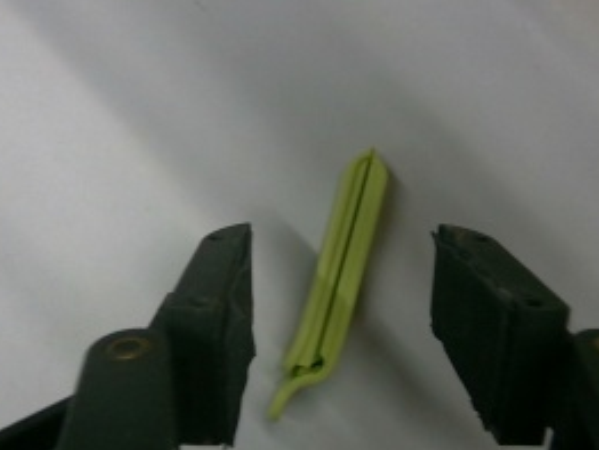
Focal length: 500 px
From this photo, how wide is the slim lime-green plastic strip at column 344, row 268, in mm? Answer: 11 mm
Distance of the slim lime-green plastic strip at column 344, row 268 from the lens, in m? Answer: 0.115 m
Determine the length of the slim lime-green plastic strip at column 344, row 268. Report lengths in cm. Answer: 5.7 cm
